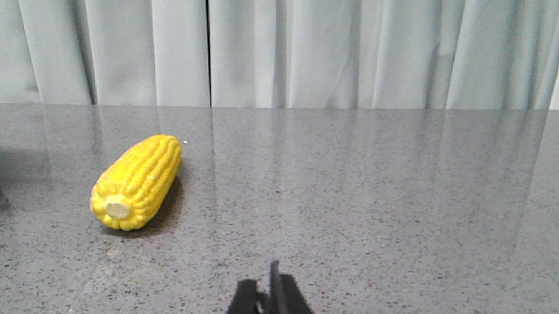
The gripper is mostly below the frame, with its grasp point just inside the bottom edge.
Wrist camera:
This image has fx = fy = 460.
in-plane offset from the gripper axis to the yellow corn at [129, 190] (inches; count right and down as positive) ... -4, 2
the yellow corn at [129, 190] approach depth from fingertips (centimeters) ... 22
